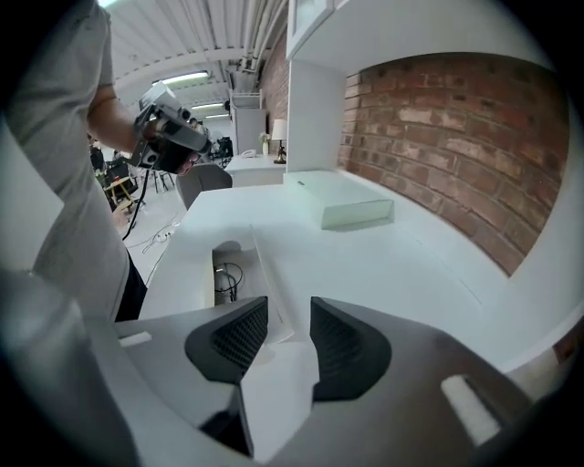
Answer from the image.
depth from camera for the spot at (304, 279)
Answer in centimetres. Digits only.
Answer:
20.2
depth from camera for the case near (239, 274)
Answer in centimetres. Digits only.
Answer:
20.0
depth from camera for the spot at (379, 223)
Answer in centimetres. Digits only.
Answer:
35.0
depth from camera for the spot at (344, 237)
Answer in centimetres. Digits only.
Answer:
29.2
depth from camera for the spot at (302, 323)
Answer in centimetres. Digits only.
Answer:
14.9
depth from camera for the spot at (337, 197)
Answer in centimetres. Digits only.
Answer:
32.1
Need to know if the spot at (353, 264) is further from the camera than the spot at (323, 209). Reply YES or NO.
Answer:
NO
